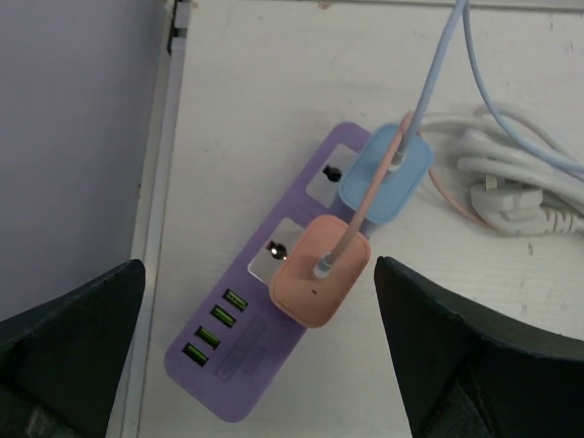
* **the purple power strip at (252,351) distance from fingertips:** 6.0 centimeters
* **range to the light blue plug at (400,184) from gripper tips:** 6.5 centimeters
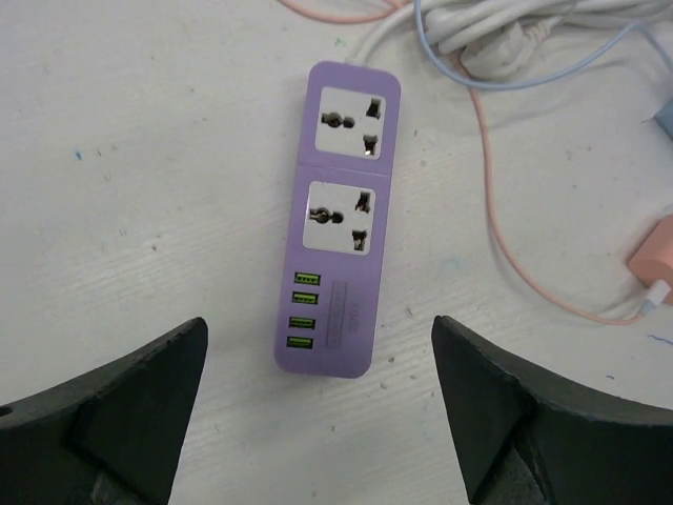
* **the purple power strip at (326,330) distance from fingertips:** 5.2 centimeters
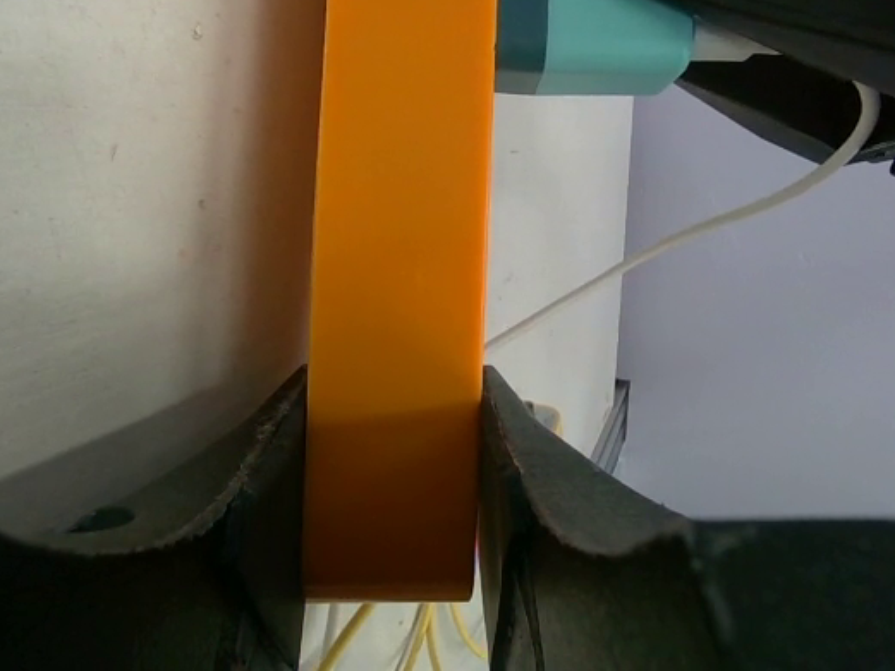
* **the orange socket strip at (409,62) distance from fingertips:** 6.7 centimeters
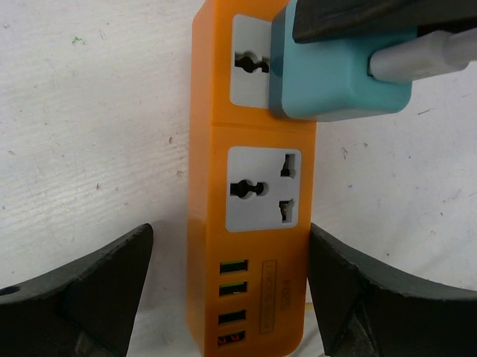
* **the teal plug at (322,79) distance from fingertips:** 9.0 centimeters
